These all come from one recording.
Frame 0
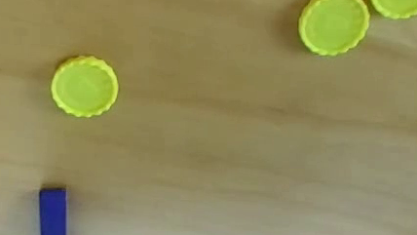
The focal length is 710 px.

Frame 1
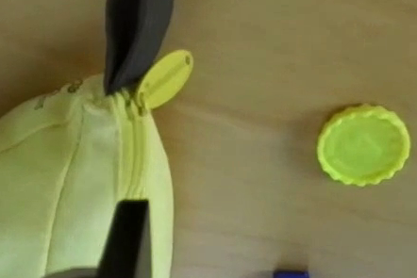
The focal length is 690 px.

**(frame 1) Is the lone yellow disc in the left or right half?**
right

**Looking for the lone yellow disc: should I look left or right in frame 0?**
left

